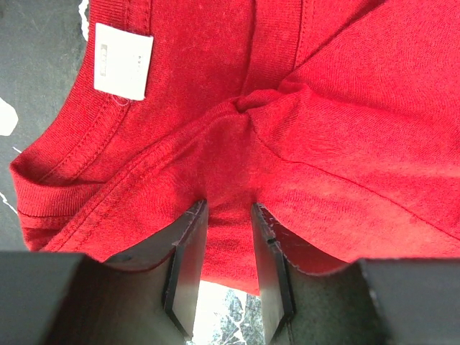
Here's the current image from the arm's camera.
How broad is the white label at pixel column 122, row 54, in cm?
2.1 centimetres
